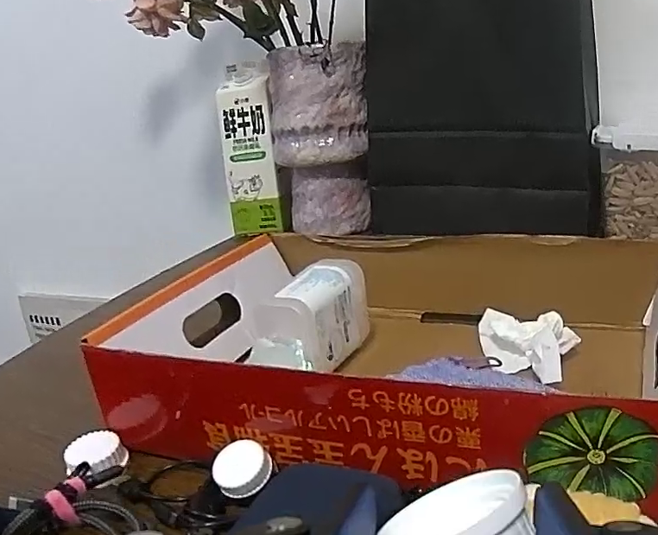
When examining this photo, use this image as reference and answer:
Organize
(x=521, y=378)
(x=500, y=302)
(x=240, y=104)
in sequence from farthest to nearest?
(x=240, y=104) > (x=500, y=302) > (x=521, y=378)

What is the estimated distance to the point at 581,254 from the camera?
1.440 ft

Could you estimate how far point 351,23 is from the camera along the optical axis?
828mm

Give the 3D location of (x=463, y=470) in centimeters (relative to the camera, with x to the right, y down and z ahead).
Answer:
(5.8, 9.0, 27.1)

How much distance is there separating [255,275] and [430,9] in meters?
0.37

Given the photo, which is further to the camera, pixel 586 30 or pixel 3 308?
pixel 3 308

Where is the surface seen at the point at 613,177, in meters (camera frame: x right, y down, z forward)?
(0.291, -0.099, 0.618)

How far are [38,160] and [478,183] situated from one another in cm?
96.1

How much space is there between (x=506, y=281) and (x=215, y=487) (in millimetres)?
272

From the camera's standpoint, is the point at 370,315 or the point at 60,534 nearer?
the point at 60,534

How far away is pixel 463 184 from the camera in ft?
2.29

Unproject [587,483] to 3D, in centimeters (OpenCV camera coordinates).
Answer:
(10.9, 9.2, 24.7)

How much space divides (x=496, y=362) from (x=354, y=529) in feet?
1.04

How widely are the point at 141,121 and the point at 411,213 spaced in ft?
1.86

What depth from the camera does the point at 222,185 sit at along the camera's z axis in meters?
1.02

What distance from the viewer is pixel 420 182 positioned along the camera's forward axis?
0.73 meters

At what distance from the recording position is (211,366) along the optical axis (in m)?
0.32

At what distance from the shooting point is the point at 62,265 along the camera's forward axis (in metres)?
1.29

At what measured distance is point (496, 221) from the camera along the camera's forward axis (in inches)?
27.07

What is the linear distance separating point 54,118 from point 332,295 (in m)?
0.99

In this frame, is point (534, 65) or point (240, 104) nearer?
point (534, 65)

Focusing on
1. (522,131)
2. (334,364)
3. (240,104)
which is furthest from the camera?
(240,104)

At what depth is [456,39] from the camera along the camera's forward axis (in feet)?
2.17
